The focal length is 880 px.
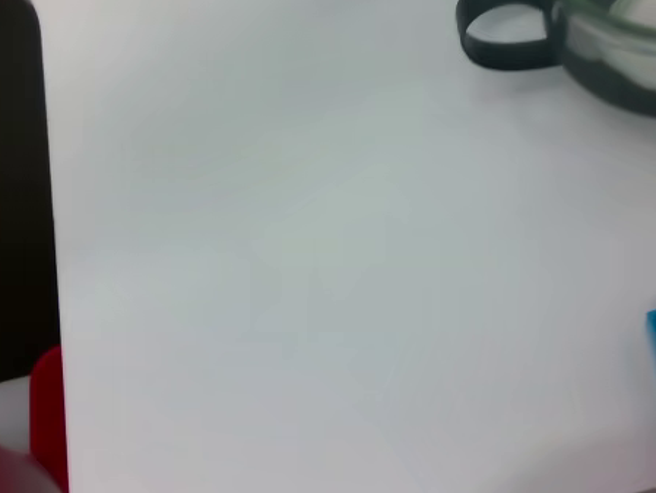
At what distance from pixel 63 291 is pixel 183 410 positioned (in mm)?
59

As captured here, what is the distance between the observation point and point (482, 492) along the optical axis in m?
0.227

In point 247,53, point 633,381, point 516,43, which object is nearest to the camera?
point 633,381

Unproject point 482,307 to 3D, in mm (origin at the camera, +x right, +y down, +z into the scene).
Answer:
(42, 17, 245)

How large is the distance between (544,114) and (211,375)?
123 millimetres

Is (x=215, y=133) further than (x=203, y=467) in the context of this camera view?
Yes

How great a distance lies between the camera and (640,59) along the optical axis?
21.8 cm

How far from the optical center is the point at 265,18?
301mm

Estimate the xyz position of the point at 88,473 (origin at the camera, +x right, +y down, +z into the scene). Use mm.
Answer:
(-68, 65, 254)

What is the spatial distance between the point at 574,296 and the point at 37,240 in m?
0.786

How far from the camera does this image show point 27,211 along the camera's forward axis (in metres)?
0.907

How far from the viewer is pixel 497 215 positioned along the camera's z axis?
253 mm

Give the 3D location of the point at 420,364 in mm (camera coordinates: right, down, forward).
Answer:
(25, 32, 243)

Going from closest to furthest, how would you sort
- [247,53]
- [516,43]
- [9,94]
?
[516,43], [247,53], [9,94]

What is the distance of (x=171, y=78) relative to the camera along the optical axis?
30.1 centimetres

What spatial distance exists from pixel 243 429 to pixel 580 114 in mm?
132

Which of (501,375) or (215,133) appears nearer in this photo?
(501,375)

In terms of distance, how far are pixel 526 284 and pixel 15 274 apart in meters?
0.775

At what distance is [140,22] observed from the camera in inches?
12.35

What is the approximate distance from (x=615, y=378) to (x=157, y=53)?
0.183m

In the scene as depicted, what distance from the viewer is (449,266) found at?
0.251 meters

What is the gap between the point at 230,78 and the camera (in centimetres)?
29.5

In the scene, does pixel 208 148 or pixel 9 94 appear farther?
pixel 9 94
